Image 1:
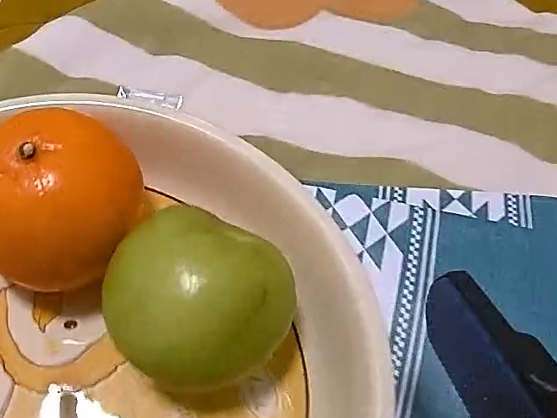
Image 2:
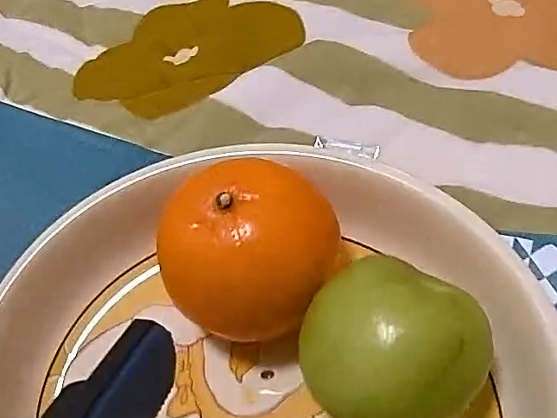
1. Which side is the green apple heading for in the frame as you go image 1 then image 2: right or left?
right
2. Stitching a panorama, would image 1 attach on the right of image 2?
yes
